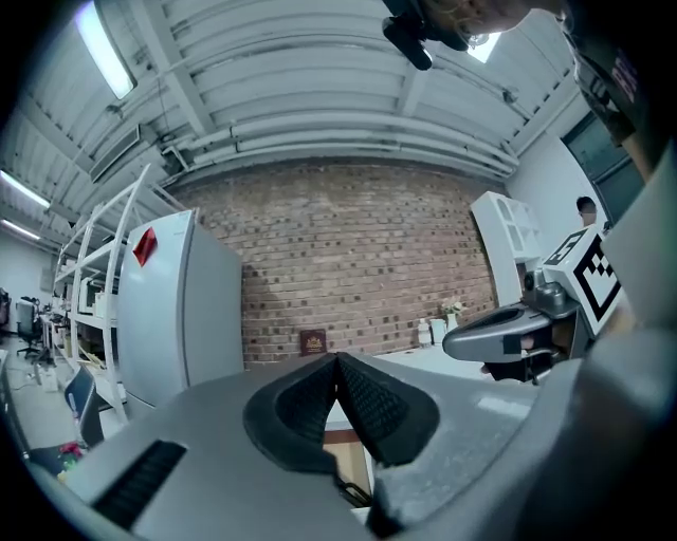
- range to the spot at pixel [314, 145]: 1.22 m
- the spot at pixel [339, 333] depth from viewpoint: 1.02 m
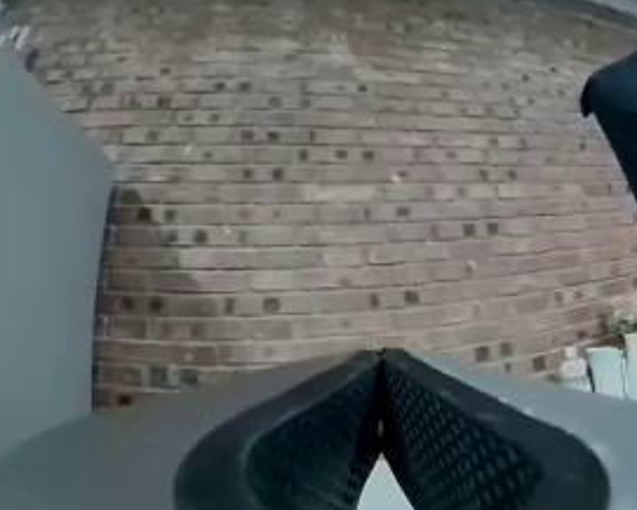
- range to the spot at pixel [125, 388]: 0.87 m
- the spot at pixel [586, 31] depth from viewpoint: 1.17 m
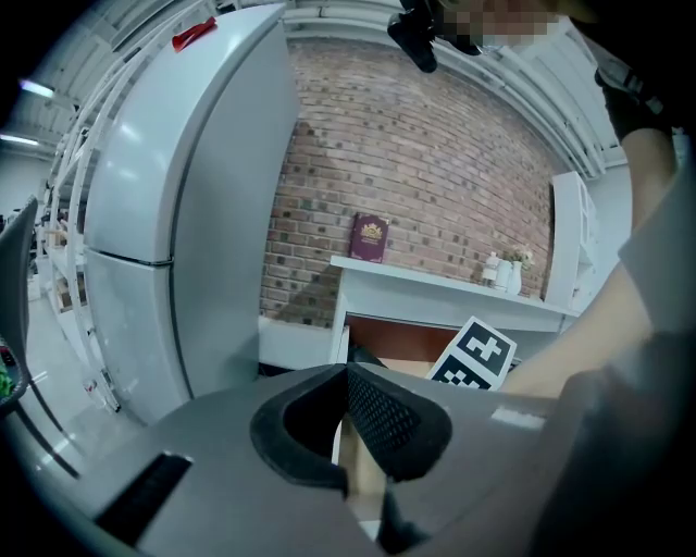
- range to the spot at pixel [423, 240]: 0.81 m
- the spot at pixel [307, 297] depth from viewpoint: 0.82 m
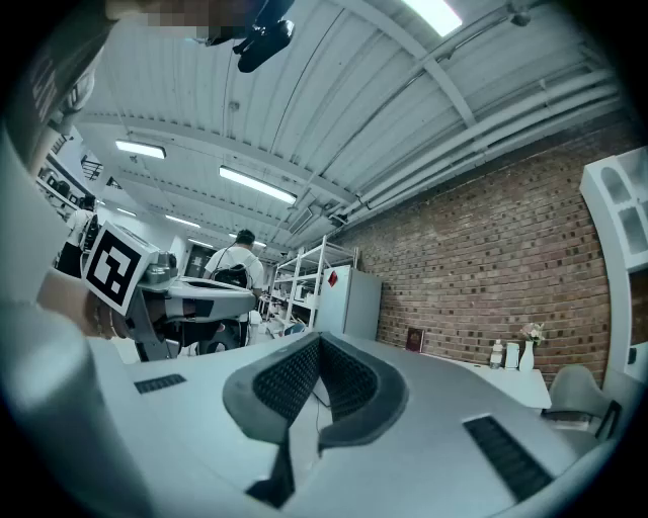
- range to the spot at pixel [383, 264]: 1.94 m
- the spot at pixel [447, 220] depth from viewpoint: 1.29 m
